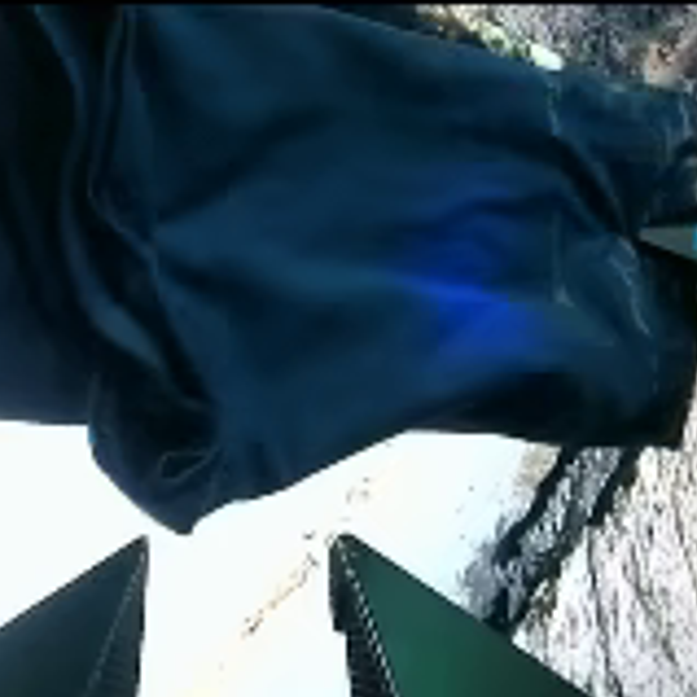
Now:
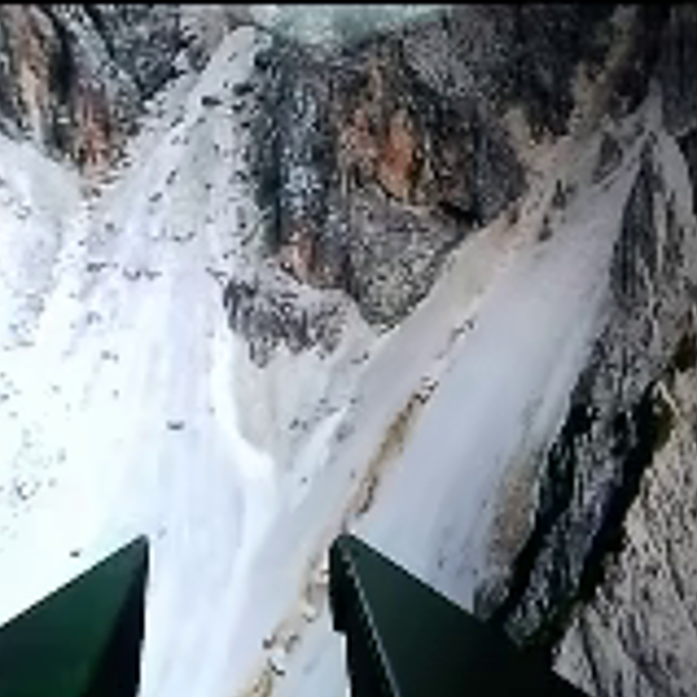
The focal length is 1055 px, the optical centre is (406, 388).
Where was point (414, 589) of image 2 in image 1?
on the gripper
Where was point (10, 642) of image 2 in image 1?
on the gripper
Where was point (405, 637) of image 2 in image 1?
on the gripper
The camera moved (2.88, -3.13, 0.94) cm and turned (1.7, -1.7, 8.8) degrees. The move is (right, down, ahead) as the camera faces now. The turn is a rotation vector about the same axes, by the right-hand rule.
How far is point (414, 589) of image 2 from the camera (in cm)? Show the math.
In image 1: it moves with the camera, so can't triangulate
Depth by eye ≈ 13.9 cm
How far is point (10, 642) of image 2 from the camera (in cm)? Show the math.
In image 1: it moves with the camera, so can't triangulate
Depth by eye ≈ 11.9 cm
